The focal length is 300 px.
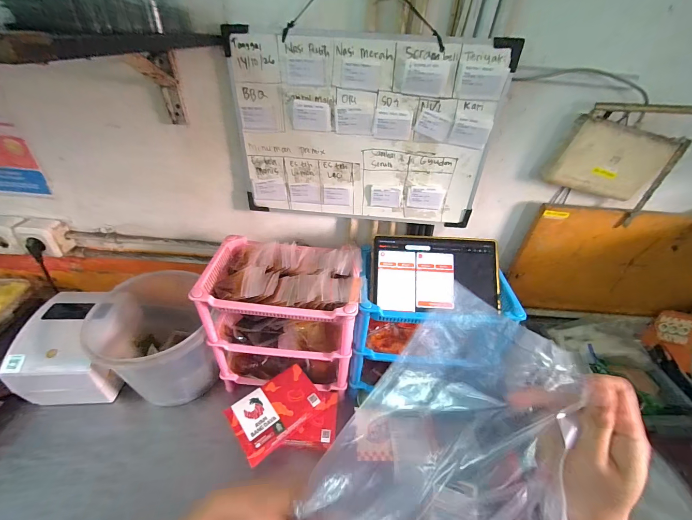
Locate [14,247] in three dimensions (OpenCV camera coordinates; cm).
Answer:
(-80.6, -3.1, 71.9)

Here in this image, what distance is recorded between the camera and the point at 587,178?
61.1 cm

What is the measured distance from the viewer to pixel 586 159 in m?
0.584

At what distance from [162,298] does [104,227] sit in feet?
0.732

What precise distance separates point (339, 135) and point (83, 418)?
85.8 centimetres

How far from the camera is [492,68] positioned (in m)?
0.484

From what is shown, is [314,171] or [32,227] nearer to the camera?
[314,171]

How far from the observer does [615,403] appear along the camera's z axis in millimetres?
220

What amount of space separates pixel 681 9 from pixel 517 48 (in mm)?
277

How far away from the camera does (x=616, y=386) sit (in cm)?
22.4

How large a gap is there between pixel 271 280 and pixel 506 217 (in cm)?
56.0

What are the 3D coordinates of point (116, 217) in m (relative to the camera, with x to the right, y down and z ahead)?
(-0.558, -0.104, 0.719)

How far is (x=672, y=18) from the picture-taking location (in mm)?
483

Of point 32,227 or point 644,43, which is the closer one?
point 644,43

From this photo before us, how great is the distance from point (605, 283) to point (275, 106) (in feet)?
2.948

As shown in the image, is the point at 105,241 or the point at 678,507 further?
the point at 105,241

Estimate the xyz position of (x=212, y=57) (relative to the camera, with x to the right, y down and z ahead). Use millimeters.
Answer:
(-234, -356, 521)

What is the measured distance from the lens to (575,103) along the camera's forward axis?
21.92 inches

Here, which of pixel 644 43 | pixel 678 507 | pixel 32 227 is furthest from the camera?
pixel 32 227

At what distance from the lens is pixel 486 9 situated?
47.6cm

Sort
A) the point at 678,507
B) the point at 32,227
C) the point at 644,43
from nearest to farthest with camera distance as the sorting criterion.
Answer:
the point at 644,43
the point at 678,507
the point at 32,227

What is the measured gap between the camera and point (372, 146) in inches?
22.98

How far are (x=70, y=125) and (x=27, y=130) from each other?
9.8 centimetres
